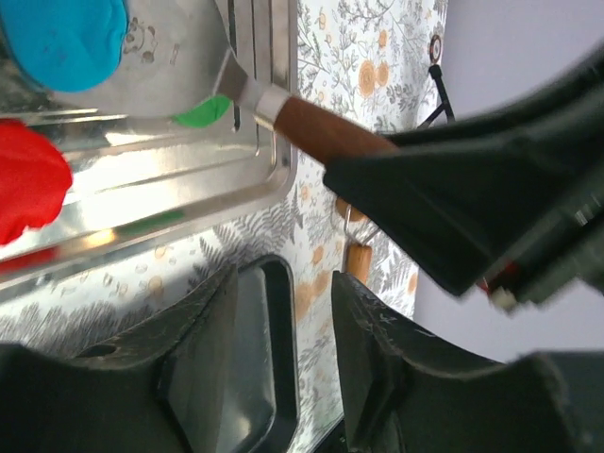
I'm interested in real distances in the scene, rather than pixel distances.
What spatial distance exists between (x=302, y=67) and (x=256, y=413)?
34.6 cm

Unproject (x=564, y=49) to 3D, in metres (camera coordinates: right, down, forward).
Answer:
(0.365, -0.246, 0.568)

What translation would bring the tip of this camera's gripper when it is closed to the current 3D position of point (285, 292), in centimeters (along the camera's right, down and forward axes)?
(-1.0, 4.2, 23.7)

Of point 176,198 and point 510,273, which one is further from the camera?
point 176,198

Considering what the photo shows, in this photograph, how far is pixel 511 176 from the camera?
0.149 meters

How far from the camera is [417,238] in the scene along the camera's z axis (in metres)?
0.174

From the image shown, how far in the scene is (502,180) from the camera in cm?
15.2

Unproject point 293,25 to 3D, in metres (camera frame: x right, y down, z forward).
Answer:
(-0.007, -0.166, 0.335)

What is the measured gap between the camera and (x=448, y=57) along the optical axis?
65.5 centimetres

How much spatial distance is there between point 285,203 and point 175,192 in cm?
13.0

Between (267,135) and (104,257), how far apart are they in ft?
0.553

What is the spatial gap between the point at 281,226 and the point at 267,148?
0.078 meters

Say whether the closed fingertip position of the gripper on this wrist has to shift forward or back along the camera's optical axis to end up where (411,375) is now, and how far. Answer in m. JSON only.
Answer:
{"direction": "back", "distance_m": 0.094}

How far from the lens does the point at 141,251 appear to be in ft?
0.878

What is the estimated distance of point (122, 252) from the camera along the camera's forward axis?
0.256 m

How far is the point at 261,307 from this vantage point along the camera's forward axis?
0.389 m

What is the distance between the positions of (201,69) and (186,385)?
0.177 m

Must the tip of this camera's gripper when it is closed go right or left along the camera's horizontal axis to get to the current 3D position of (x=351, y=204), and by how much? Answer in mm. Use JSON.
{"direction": "right", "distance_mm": 28}

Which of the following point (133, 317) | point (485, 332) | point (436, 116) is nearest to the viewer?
point (133, 317)

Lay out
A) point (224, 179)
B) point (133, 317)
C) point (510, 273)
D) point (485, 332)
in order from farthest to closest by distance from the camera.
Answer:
point (485, 332)
point (224, 179)
point (133, 317)
point (510, 273)

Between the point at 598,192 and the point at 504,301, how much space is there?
0.171 feet

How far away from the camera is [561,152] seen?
13.5 cm

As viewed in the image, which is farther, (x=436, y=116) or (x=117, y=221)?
(x=436, y=116)

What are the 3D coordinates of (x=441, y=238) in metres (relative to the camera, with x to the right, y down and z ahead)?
(0.058, 0.005, 0.169)

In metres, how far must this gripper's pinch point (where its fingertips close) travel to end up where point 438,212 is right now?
0.068

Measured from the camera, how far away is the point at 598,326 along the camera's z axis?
62.4 cm
